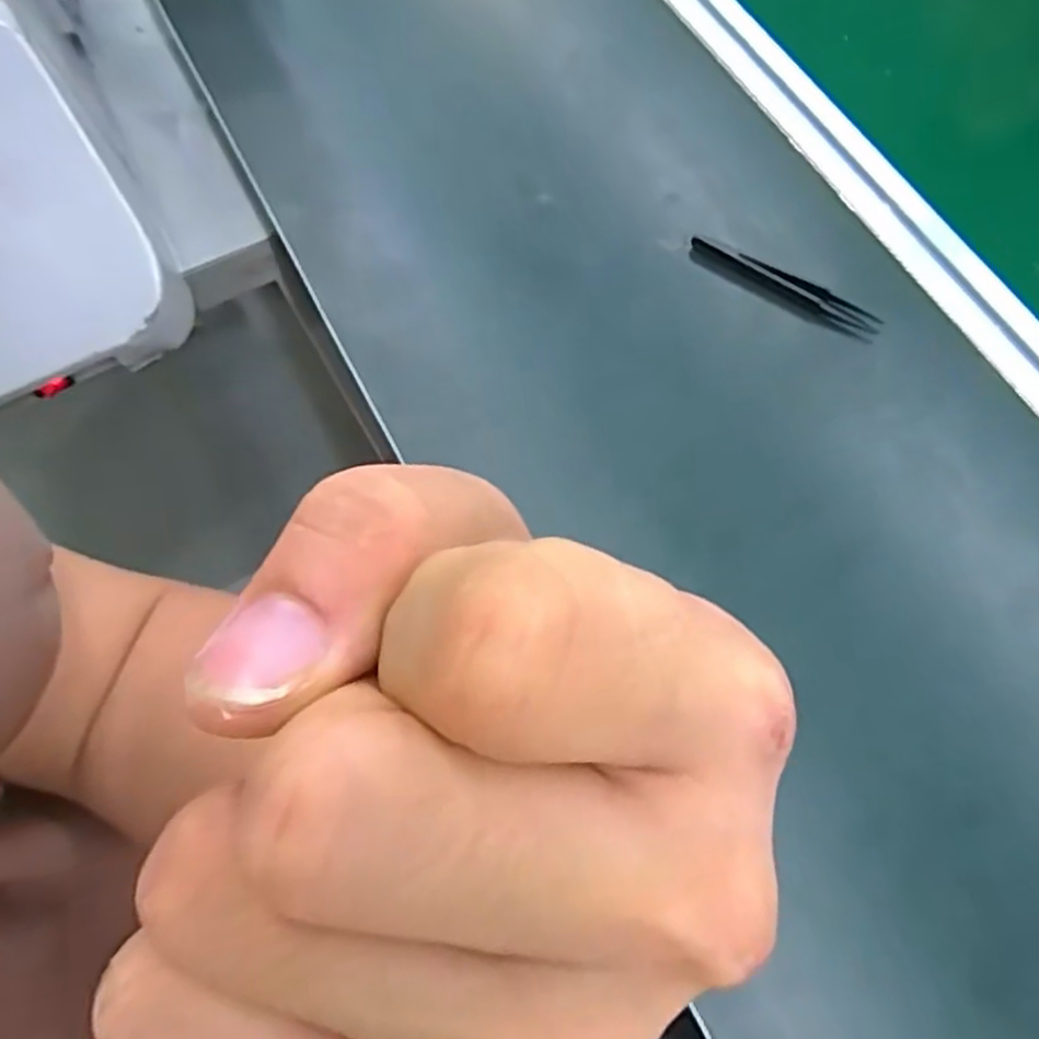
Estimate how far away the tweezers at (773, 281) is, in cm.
43.2
